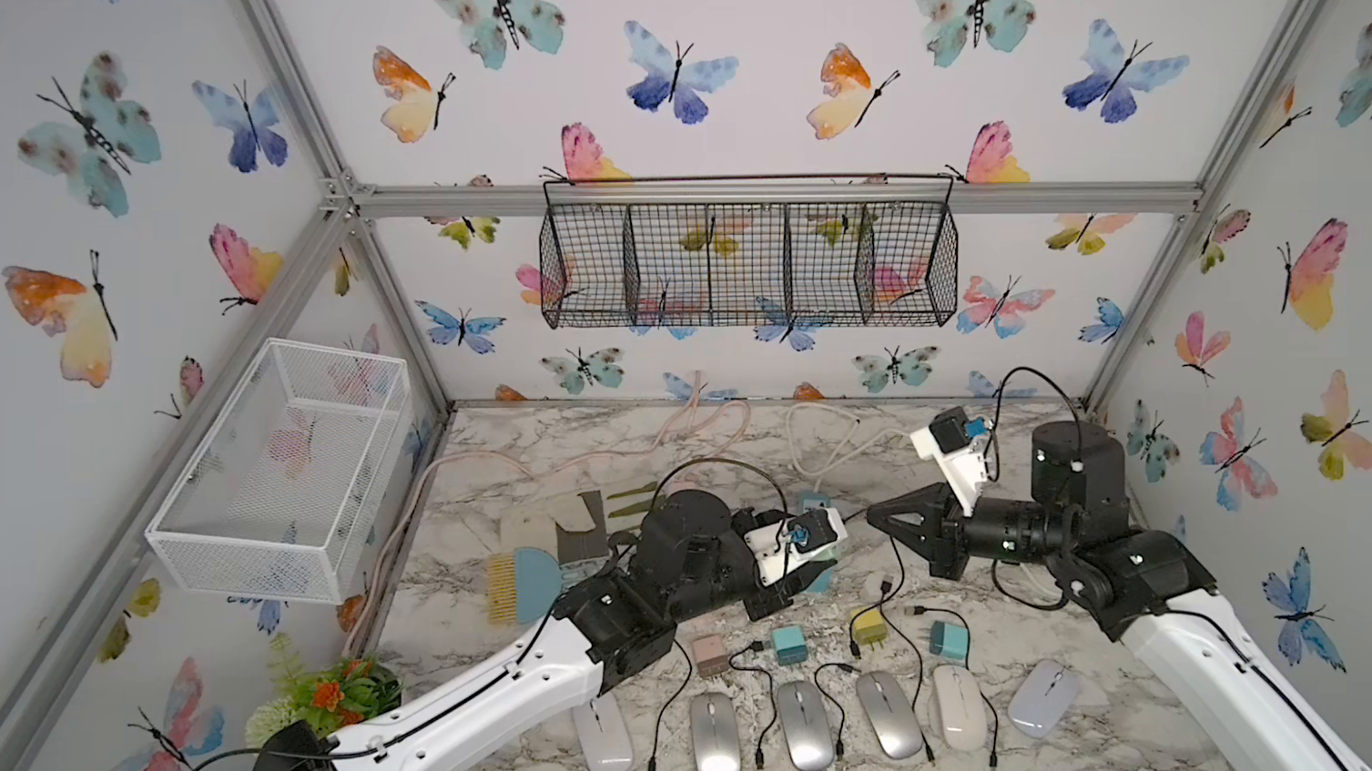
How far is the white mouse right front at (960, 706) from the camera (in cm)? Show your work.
Edge pixels: (960, 663), (960, 750)
True size ~ 10.8 cm
Size in the image = 750 - 663 = 87 px
Focal length ~ 690 px
Depth = focal length * true size / size in the image = 690 * 10.8 / 87 = 85.7 cm
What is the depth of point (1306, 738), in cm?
43.0
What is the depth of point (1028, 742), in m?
0.862
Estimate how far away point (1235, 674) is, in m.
0.460
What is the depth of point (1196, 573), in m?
0.512
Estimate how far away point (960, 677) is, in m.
0.892
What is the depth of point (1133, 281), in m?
1.085
